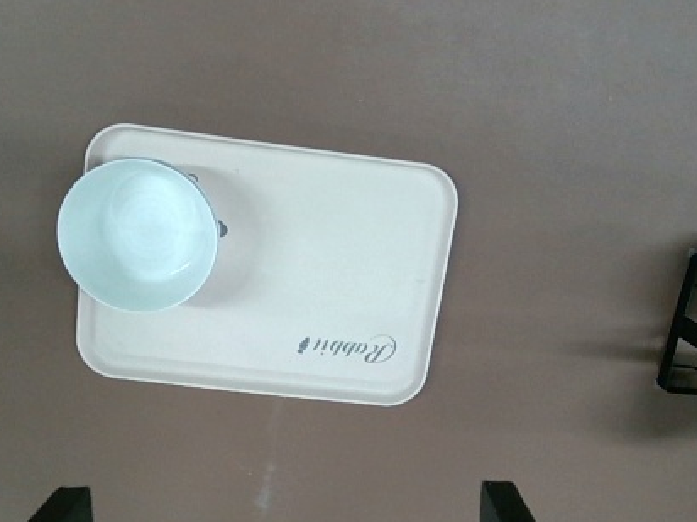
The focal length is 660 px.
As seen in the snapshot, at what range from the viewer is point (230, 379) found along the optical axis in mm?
584

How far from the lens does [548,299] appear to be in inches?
23.25

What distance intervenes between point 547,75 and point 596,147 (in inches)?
2.99

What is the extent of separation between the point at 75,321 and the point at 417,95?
34.9 cm

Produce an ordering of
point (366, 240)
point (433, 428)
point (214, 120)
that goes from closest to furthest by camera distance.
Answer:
point (214, 120), point (366, 240), point (433, 428)

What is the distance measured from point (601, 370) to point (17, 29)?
0.58 metres

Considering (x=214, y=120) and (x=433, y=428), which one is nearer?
(x=214, y=120)

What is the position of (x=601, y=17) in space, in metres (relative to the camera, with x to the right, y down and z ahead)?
(0.204, -0.197, 0.529)

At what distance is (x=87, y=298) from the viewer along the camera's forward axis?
554mm

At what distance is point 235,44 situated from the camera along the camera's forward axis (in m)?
0.51

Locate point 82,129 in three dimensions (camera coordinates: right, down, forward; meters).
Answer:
(-0.215, -0.106, 0.520)

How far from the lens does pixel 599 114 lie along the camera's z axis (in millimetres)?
550

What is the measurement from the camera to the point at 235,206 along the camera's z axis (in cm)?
54.4

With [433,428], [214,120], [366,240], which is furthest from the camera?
[433,428]

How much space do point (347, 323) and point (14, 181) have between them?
0.30m

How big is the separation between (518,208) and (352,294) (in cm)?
16.1

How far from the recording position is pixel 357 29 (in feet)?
1.70

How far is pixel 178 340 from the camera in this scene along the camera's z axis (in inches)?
22.47

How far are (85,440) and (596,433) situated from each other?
47.6cm

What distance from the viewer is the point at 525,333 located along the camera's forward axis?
0.60m

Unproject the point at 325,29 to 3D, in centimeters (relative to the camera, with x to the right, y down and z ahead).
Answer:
(-1.8, -18.4, 51.5)

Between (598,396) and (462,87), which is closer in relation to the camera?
(462,87)

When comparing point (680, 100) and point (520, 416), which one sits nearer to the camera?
point (680, 100)
